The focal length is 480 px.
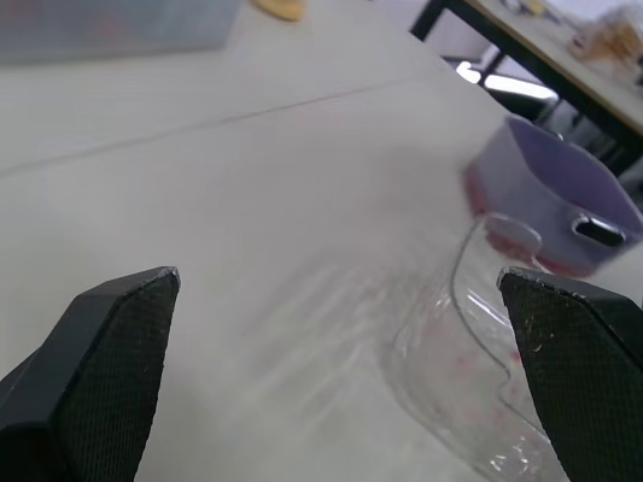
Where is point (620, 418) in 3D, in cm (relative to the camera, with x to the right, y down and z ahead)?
(4.2, 2.5, 6.7)

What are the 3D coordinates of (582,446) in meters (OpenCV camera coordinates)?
(0.041, 0.032, 0.075)

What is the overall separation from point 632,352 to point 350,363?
8.83 inches

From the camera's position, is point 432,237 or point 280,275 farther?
point 432,237

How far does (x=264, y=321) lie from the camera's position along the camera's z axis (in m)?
0.274

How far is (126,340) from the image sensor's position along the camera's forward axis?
7.1 cm

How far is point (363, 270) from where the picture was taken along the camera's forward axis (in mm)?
341

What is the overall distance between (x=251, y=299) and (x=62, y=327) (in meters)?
0.214

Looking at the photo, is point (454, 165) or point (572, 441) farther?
point (454, 165)

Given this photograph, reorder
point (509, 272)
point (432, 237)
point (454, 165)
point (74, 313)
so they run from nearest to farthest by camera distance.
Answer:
point (74, 313) → point (509, 272) → point (432, 237) → point (454, 165)

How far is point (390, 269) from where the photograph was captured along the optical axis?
35.5cm

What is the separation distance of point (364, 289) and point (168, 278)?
244 millimetres

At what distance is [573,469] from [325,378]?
19.8 cm

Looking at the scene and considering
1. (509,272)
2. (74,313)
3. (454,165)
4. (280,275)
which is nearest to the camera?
(74,313)

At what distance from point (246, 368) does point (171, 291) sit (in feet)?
0.532

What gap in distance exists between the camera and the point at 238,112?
0.407m

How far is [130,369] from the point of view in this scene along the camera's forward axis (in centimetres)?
7.3

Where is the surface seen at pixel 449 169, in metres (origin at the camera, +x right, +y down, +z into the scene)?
(0.138, -0.078, 0.523)

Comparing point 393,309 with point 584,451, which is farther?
point 393,309

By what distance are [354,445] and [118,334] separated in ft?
0.678

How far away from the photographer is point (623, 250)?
1.461ft

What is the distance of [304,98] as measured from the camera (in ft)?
1.573

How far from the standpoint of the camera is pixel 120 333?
0.069 metres
